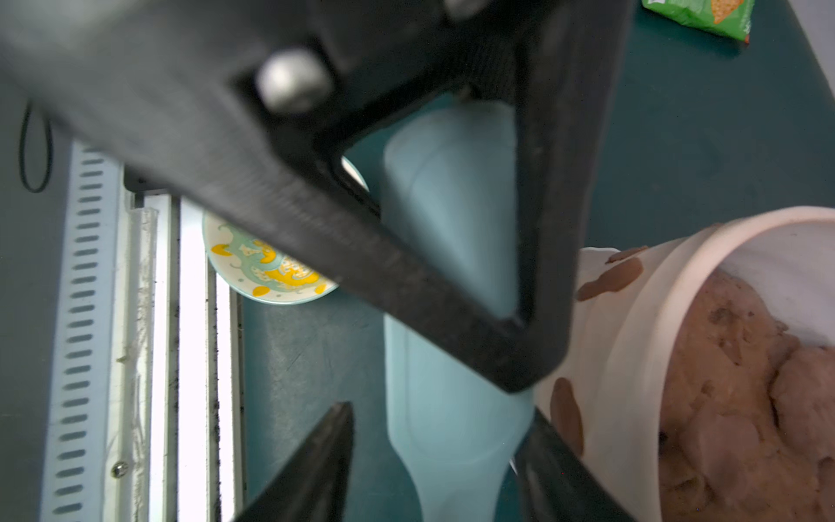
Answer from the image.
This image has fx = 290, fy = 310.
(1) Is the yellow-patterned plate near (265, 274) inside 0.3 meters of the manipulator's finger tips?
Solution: yep
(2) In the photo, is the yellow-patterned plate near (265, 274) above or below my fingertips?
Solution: above
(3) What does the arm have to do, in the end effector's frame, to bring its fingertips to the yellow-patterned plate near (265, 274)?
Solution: left 0.133 meters, then down 0.034 meters, then forward 0.149 meters
